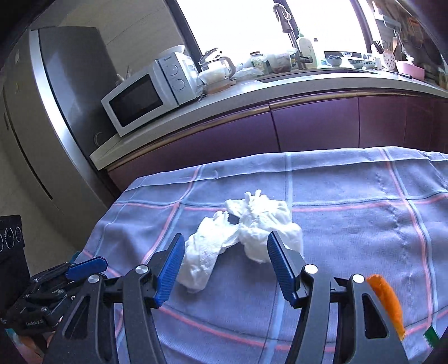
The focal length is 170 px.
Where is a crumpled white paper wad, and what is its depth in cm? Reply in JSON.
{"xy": [246, 232], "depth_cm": 16.0}
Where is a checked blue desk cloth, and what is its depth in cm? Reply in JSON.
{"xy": [350, 196], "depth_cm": 16.5}
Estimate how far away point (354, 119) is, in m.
0.433
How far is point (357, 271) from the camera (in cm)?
10.8
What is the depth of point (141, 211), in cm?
29.0
